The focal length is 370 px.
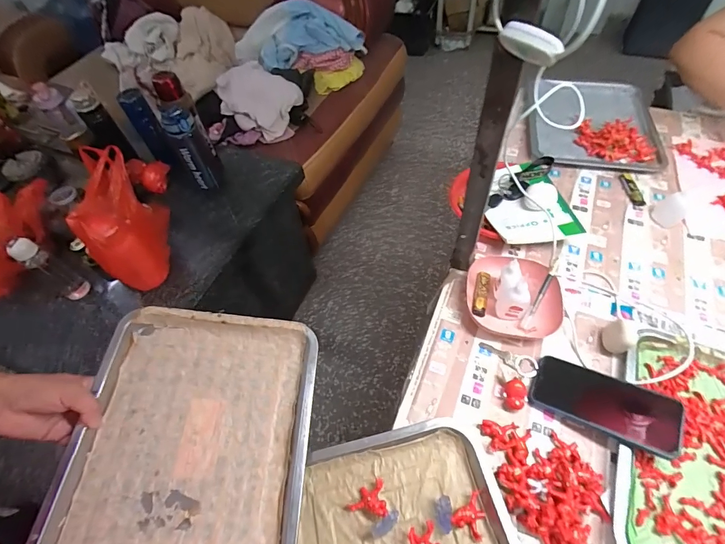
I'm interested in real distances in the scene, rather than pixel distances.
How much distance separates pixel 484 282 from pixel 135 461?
1.732 feet

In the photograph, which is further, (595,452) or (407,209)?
(407,209)

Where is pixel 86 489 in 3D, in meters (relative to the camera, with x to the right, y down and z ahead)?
(-0.299, 0.236, 0.397)

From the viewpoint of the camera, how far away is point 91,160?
0.68 m

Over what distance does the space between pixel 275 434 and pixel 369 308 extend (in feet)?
3.04

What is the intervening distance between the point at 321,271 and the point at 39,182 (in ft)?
2.89

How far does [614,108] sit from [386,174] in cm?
106.8

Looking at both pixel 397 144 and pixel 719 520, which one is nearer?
pixel 719 520

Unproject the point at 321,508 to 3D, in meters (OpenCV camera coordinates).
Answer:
(-0.050, 0.285, 0.440)

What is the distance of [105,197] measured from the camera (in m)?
0.68

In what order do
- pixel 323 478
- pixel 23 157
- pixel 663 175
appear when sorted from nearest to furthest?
1. pixel 323 478
2. pixel 663 175
3. pixel 23 157

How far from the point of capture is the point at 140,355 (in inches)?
18.68

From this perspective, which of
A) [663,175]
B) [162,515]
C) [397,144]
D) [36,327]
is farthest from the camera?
[397,144]

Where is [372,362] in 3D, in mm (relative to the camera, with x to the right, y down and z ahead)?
(33, 308, 1248)

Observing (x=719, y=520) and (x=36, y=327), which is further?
(x=36, y=327)

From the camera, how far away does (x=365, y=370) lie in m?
1.23

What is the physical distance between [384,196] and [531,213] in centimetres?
113.7

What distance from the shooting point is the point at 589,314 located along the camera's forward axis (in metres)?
0.56

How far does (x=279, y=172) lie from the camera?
1055mm

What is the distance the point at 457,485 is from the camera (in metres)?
0.45

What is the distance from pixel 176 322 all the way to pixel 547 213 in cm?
61.5

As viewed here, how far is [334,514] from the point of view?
436 mm

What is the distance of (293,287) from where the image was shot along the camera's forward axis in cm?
136.4
